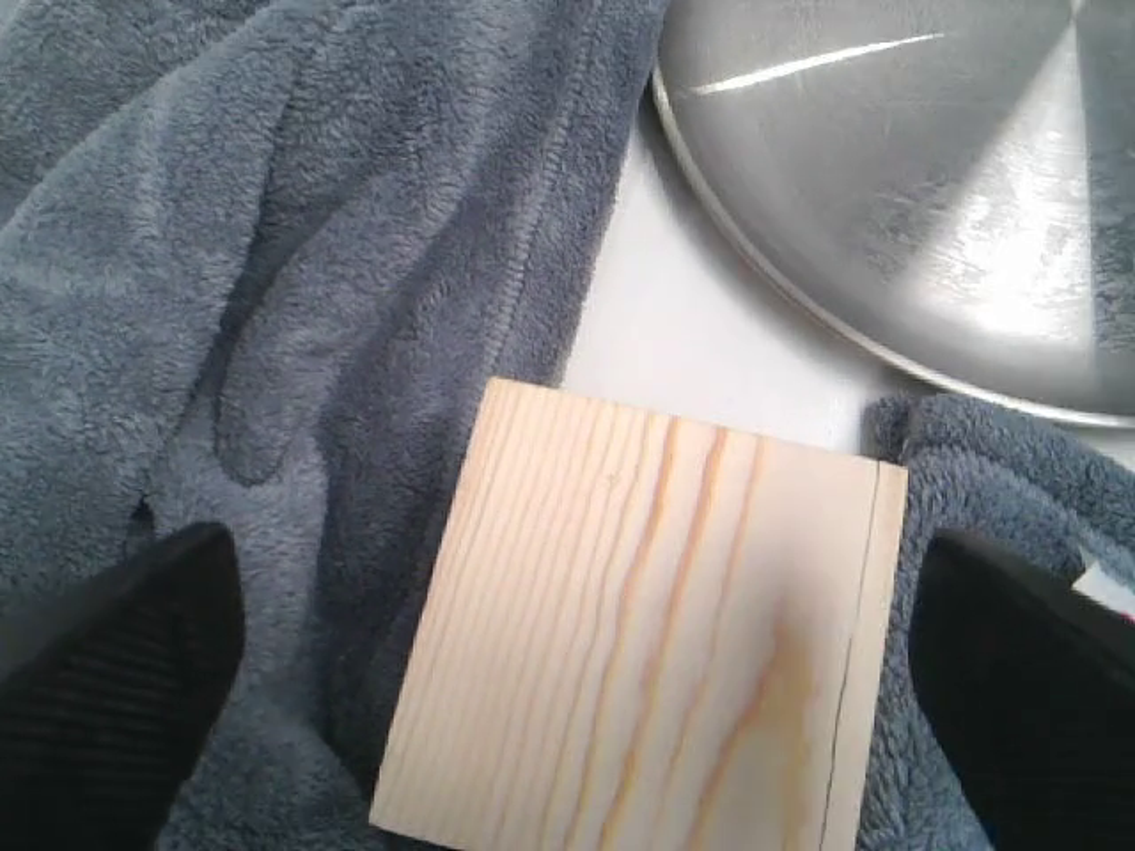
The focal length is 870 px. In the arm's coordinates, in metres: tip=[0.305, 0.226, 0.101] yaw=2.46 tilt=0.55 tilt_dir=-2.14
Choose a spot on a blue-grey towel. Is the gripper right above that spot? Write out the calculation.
Blue-grey towel: at (357, 266)
Where the gripper would land: (584, 618)
Offset right in the picture ~ -0.062 m
Offset up in the picture ~ 0.086 m
Picture right, in the arm's axes = (cos(yaw), sin(yaw)) = (cos(2.46), sin(2.46)) = (-0.777, 0.630)
Picture up, in the arm's axes = (-sin(yaw), cos(yaw)) = (-0.630, -0.777)
Move = offset right * picture right + offset up * picture up = -0.062 * (-0.777, 0.630) + 0.086 * (-0.630, -0.777) = (-0.006, -0.106) m
Target = tip + move = (0.305, 0.226) + (-0.006, -0.106) = (0.299, 0.120) m
Distance to move = sqrt((-0.006)**2 + (-0.106)**2) = 0.106 m
Lined up (within 0.02 m)? 0.106 >= 0.02, so no
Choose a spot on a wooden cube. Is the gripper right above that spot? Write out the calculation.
Wooden cube: at (655, 637)
Where the gripper would land: (584, 618)
Offset right in the picture ~ 0.013 m
Offset up in the picture ~ -0.003 m
Picture right, in the arm's axes = (cos(yaw), sin(yaw)) = (cos(2.46), sin(2.46)) = (-0.777, 0.630)
Picture up, in the arm's axes = (-sin(yaw), cos(yaw)) = (-0.630, -0.777)
Move = offset right * picture right + offset up * picture up = 0.013 * (-0.777, 0.630) + (-0.003) * (-0.630, -0.777) = (-0.008, 0.011) m
Target = tip + move = (0.305, 0.226) + (-0.008, 0.011) = (0.297, 0.237) m
Distance to move = sqrt((-0.008)**2 + 0.011**2) = 0.014 m
Lined up (within 0.02 m)? 0.014 < 0.02, so yes
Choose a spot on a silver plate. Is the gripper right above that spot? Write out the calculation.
Silver plate: at (905, 179)
Where the gripper would land: (584, 618)
Offset right in the picture ~ 0.090 m
Offset up in the picture ~ 0.122 m
Picture right, in the arm's axes = (cos(yaw), sin(yaw)) = (cos(2.46), sin(2.46)) = (-0.777, 0.630)
Picture up, in the arm's axes = (-sin(yaw), cos(yaw)) = (-0.630, -0.777)
Move = offset right * picture right + offset up * picture up = 0.090 * (-0.777, 0.630) + 0.122 * (-0.630, -0.777) = (-0.147, -0.038) m
Target = tip + move = (0.305, 0.226) + (-0.147, -0.038) = (0.158, 0.188) m
Distance to move = sqrt((-0.147)**2 + (-0.038)**2) = 0.152 m
Lined up (within 0.02 m)? 0.152 >= 0.02, so no
